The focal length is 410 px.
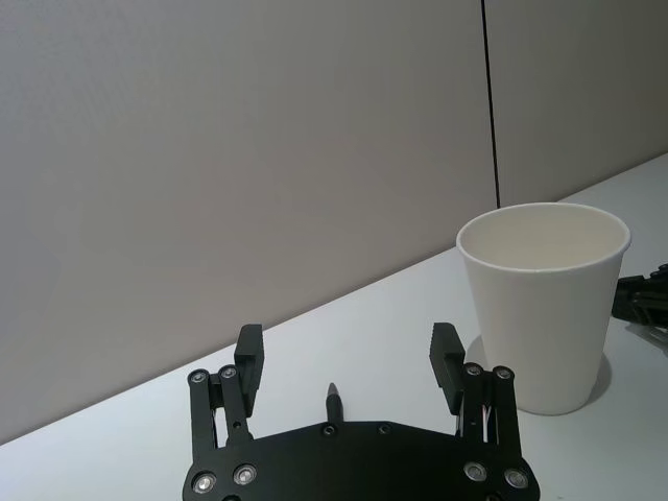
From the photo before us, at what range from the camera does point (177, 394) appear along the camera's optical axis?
36.3 cm

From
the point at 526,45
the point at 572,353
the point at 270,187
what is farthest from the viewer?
the point at 526,45

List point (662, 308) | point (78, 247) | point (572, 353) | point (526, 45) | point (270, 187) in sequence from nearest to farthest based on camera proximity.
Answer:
1. point (572, 353)
2. point (662, 308)
3. point (78, 247)
4. point (270, 187)
5. point (526, 45)

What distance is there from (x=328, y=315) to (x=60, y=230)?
0.246 meters

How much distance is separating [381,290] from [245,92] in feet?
0.770

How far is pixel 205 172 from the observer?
350mm

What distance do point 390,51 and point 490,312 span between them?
269 millimetres

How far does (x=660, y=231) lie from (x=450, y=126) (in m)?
0.242

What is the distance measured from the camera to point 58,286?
1.084 ft

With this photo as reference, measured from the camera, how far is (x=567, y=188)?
21.45 inches

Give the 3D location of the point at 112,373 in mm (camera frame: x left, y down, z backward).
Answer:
(201, 110, -371)

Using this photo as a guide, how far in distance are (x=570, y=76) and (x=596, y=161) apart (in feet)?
0.435

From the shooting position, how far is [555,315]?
0.219 metres

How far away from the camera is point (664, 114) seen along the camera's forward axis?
57.7 cm

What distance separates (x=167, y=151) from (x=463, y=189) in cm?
31.7

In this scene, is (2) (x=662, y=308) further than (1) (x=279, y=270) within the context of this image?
No

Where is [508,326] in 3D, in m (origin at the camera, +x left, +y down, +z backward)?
(-0.101, 0.042, -0.235)

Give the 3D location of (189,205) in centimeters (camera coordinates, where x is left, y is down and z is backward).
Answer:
(12.4, -4.1, -35.3)

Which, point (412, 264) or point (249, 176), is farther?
point (412, 264)

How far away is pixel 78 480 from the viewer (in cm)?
29.9

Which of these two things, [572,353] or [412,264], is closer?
[572,353]

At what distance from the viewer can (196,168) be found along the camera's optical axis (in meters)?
0.346

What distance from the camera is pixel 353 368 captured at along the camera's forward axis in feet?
1.121
